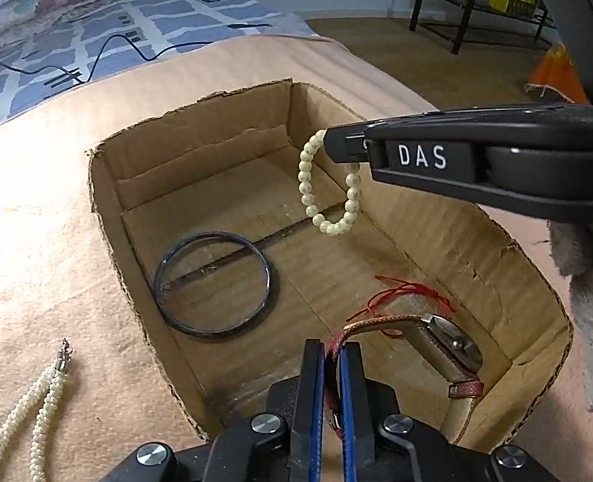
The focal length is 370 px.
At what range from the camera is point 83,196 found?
27.2 cm

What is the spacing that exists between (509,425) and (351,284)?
0.431 ft

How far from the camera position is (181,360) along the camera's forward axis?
7.11 inches

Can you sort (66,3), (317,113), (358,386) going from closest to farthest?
(358,386) < (317,113) < (66,3)

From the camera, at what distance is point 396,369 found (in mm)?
195

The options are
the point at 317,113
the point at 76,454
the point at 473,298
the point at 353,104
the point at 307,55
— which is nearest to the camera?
the point at 76,454

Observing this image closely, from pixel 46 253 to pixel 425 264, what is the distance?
277 mm

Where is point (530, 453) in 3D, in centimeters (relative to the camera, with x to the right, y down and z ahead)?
(14.0, 12.8, 15.8)

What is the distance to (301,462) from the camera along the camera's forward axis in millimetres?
68

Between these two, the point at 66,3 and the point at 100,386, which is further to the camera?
the point at 66,3

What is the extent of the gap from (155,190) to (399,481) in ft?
0.829

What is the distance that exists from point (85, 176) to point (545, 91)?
1.646 meters

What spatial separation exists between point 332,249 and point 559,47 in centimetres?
153.8

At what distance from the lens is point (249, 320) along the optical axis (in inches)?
8.22

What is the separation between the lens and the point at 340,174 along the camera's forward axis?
26.9 centimetres

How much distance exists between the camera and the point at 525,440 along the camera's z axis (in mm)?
164

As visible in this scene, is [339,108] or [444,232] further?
[339,108]

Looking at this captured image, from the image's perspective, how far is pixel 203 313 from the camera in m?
0.213

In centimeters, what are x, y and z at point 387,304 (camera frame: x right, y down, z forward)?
(5.5, 3.9, 21.4)

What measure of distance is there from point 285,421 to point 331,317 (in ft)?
0.449

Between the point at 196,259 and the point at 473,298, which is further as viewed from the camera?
the point at 196,259

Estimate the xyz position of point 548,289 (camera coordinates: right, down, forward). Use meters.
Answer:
(0.131, 0.024, 0.156)

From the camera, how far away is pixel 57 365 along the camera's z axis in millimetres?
174
